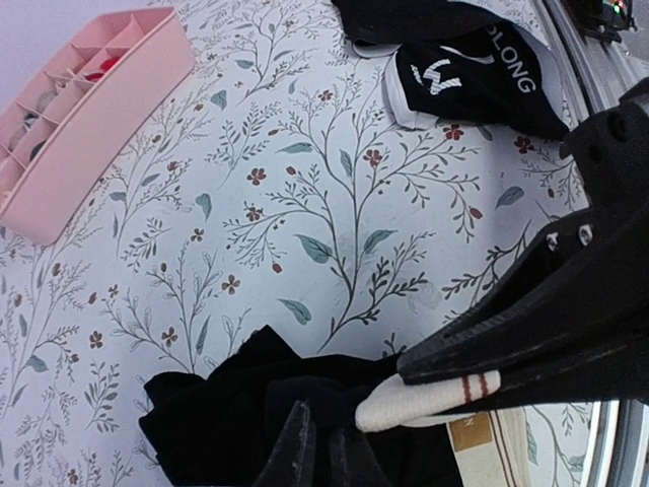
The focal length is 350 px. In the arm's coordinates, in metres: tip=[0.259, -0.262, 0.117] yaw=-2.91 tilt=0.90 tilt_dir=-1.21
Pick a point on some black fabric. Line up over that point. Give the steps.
Black fabric: pixel (497, 68)
Spot straight below the gripper: (354, 402)
Gap right in the image ≈ 0.157 m
Gap up in the image ≈ 0.278 m
Image right, in the arm's axes = (cos(yaw), sin(yaw)) = (cos(-2.91), sin(-2.91)) = (-0.973, -0.230)
Image up, in the arm's axes = (-sin(yaw), cos(yaw)) = (0.230, -0.973)
Move = gap right · image right + gap up · image up = 0.157 · (-0.973, -0.230) + 0.278 · (0.230, -0.973) = (-0.089, -0.307) m
New position = tip + move = (0.259, -0.262) + (-0.089, -0.307) = (0.170, -0.569) m
Length of the move = √((-0.089)² + (-0.307)²) = 0.320 m
Lined up before the move (within 0.02 m)? 0.320 ≥ 0.02, so no
